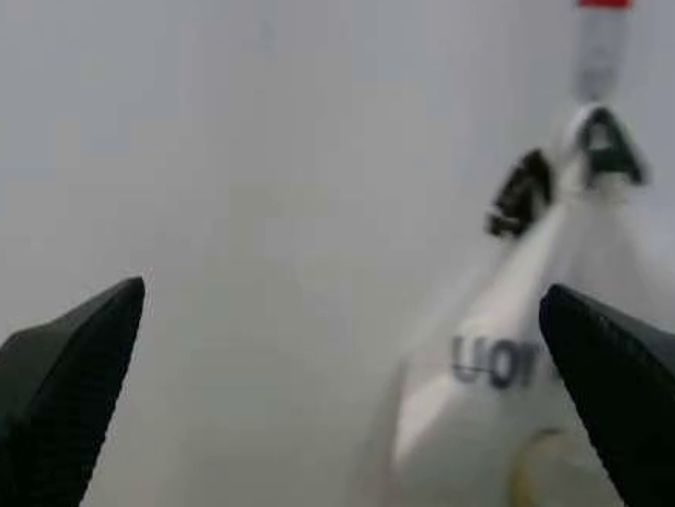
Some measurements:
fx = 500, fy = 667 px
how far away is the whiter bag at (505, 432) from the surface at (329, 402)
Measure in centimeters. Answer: 15.4 cm
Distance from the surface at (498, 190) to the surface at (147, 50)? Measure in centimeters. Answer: 30.7 cm
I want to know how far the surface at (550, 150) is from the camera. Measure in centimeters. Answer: 45.9 cm
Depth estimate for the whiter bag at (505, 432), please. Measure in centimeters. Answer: 43.9 cm
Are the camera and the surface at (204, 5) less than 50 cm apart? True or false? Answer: True
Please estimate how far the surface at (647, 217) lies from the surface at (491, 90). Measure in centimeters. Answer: 17.7 cm
